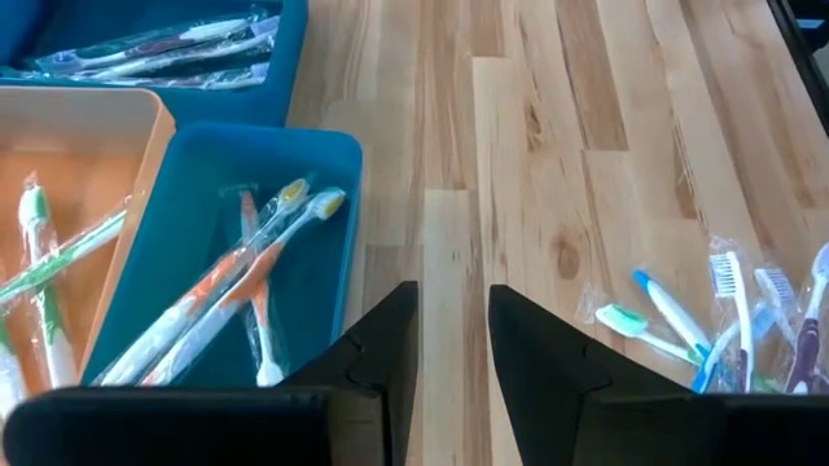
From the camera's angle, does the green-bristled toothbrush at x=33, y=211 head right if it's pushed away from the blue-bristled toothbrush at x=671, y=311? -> no
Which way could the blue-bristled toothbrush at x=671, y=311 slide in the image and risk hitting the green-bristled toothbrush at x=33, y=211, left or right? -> left
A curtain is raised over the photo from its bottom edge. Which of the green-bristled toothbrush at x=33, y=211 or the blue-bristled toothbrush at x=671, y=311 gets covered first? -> the blue-bristled toothbrush
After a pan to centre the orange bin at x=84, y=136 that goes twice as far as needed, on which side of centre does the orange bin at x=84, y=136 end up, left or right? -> right
